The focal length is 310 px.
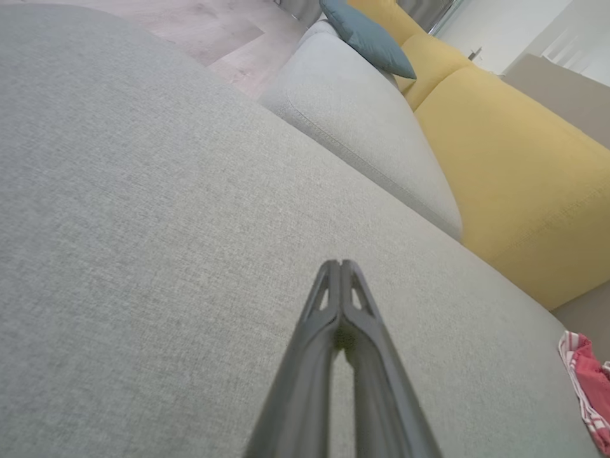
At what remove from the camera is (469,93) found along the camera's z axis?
1177mm

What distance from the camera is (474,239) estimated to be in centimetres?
75.2

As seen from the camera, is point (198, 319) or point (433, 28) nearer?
point (198, 319)

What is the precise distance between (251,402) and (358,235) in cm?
19.1

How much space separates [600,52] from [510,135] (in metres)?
1.240

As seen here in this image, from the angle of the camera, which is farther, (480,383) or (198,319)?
(480,383)

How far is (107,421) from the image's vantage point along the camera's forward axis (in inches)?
5.18

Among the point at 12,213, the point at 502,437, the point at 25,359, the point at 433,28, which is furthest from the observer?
the point at 433,28

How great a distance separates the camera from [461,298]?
34.7 cm

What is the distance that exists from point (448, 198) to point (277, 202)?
61.6cm

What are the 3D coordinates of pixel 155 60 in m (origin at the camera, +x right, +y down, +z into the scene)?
(-0.154, -0.175, 0.342)

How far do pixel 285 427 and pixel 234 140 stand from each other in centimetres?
28.9

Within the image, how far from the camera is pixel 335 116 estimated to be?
63.4 cm

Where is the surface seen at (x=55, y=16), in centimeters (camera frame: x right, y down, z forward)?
(-23.2, -19.7, 30.5)

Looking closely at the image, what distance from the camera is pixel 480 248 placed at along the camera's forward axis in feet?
2.393

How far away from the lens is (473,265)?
459 millimetres

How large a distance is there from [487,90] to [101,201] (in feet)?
4.300

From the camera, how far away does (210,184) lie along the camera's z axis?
0.808 feet

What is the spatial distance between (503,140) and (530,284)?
423mm

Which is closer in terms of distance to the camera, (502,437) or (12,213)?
(12,213)

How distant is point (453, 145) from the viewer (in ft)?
3.500

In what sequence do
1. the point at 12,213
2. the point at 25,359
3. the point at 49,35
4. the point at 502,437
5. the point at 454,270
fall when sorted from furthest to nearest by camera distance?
1. the point at 454,270
2. the point at 49,35
3. the point at 502,437
4. the point at 12,213
5. the point at 25,359

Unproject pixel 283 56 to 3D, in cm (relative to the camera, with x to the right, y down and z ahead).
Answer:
(-13.5, -109.7, 203.0)
